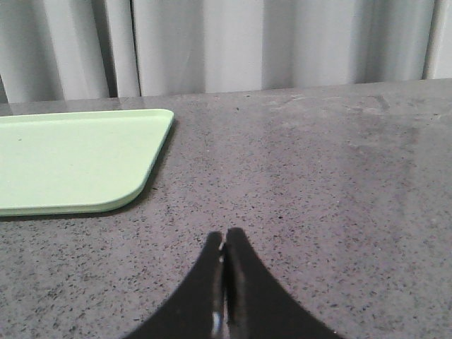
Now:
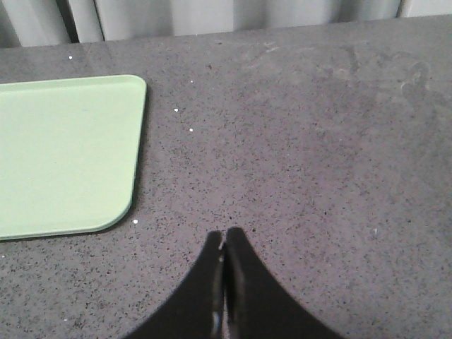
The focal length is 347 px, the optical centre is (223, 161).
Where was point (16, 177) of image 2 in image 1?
[28, 173]
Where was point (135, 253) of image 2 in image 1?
[137, 233]
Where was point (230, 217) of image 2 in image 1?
[253, 207]
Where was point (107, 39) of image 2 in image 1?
[143, 95]
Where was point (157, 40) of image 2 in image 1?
[189, 95]
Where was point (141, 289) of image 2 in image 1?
[138, 264]
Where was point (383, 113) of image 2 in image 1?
[422, 134]
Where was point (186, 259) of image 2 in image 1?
[197, 239]
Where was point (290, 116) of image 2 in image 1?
[320, 137]
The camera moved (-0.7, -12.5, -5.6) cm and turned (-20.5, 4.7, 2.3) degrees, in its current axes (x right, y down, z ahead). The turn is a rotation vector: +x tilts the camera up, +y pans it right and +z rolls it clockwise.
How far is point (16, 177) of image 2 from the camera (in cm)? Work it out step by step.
Same point in image 1: (28, 173)
Lens distortion: small
With the camera's turn undone = (28, 173) rotated by (20.5, -4.7, -2.3) degrees = (-25, 51)
Parallax in y = 51 - 177 = -126 px
Pixels from centre = 51 - 161 = -110 px
Depth = (focal length * move down - pixels from centre * move ahead) / parallax = (347 * (-12.5) - (-110) * (-5.6)) / (-126) = (-4337.5 - 616) / (-126) = -4953.5 / (-126) = 39.3 cm
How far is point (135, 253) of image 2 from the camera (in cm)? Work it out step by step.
Same point in image 1: (137, 233)
Lens distortion: small
With the camera's turn undone = (137, 233) rotated by (20.5, -4.7, -2.3) degrees = (107, 112)
Parallax in y = 112 - 253 = -141 px
Pixels from centre = 112 - 161 = -49 px
Depth = (focal length * move down - pixels from centre * move ahead) / parallax = (347 * (-12.5) - (-49) * (-5.6)) / (-141) = (-4337.5 - 274.4) / (-141) = -4611.9 / (-141) = 32.7 cm
